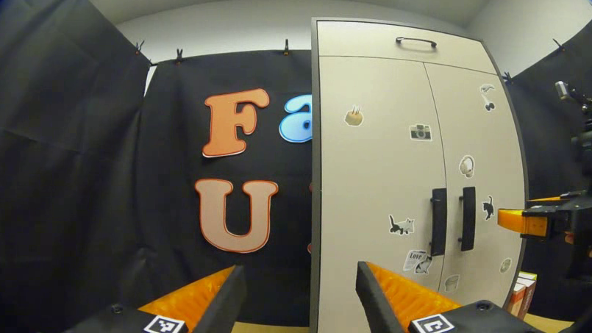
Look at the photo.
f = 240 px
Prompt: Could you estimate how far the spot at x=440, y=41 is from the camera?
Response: 483 millimetres

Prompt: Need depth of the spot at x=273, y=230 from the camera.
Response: 851 millimetres

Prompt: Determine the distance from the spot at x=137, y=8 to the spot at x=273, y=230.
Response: 2850 millimetres

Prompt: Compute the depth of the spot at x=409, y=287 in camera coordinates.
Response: 103 millimetres

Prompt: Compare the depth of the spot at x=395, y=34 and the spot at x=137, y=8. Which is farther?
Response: the spot at x=137, y=8

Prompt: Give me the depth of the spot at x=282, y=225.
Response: 853 millimetres

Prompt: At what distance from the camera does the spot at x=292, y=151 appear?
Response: 893 millimetres

